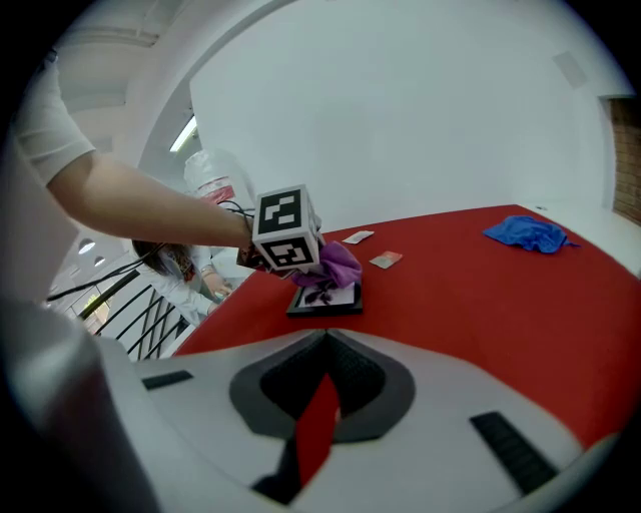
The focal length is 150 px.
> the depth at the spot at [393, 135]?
The spot at [393, 135] appears at a camera distance of 48.0 centimetres.
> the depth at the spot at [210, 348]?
The spot at [210, 348] appears at a camera distance of 26.1 centimetres.
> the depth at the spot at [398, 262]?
The spot at [398, 262] appears at a camera distance of 36.4 centimetres.
